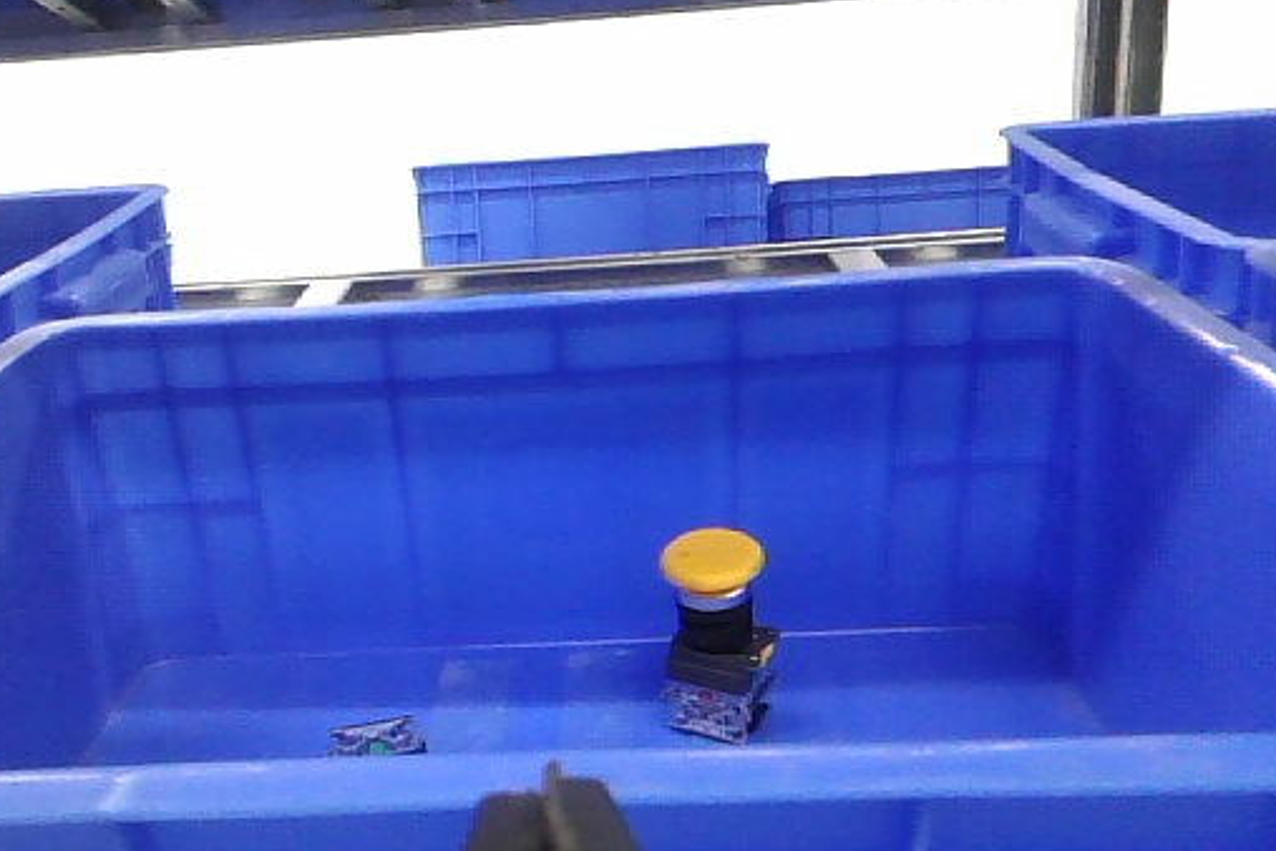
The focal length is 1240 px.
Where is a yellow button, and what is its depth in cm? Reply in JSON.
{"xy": [710, 557], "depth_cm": 45.9}
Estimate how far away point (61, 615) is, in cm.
49.3
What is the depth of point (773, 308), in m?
0.486
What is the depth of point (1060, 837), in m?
0.212
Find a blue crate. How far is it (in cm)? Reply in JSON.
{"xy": [922, 202], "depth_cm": 181.5}
